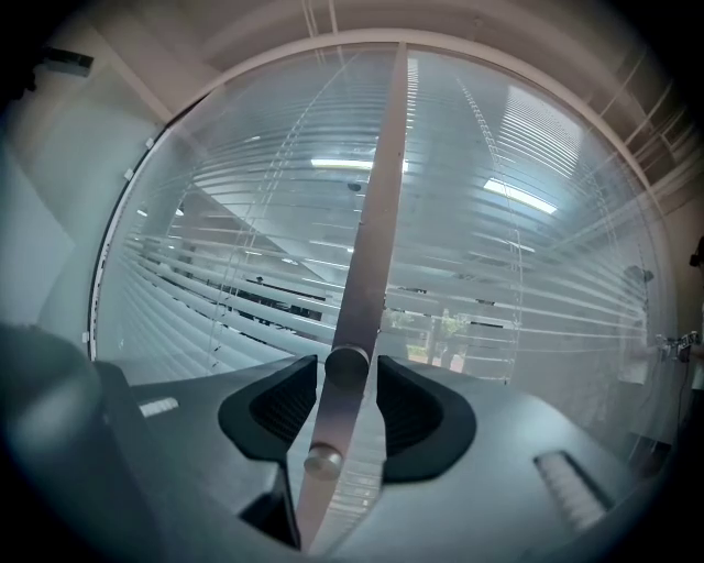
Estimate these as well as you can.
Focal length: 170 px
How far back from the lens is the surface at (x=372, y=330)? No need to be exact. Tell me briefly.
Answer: The surface at (x=372, y=330) sits 114 mm from the camera.
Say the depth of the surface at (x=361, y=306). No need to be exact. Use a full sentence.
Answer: From where the picture was taken, the surface at (x=361, y=306) is about 120 mm away.
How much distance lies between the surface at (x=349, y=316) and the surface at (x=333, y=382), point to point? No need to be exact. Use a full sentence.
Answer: The segment joining the surface at (x=349, y=316) and the surface at (x=333, y=382) has a length of 47 mm.
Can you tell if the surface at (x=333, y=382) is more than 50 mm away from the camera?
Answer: yep
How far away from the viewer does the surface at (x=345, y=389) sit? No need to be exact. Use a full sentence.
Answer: The z-distance from the camera to the surface at (x=345, y=389) is 98 mm.
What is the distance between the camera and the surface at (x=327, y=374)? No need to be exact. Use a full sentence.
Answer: The surface at (x=327, y=374) lies at roughly 99 mm from the camera.
